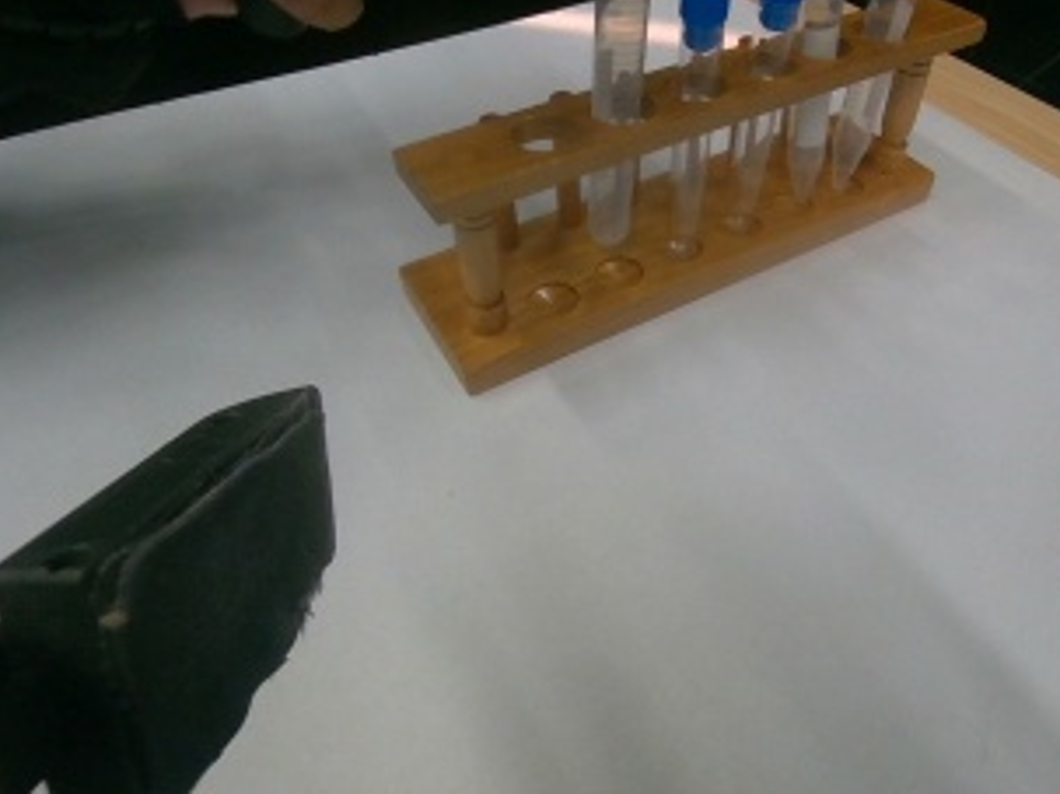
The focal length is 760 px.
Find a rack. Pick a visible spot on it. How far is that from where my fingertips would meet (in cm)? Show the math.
Where the fingertips would meet: at (681, 417), depth: about 11.2 cm
Rack: at (526, 295), depth: about 29.7 cm
Forward = object depth - fingertip depth = 29.7 - 11.2 = 18.5 cm
Right of the fingertips: about -4.6 cm
Down from the fingertips: about -3.7 cm
Distance = sqrt(forward^2 + right^2 + down^2) = sqrt(18.5^2 + (-4.6)^2 + (-3.7)^2) = 19.4 cm
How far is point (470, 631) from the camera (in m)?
0.221
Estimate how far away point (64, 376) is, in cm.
29.0
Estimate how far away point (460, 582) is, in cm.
23.2
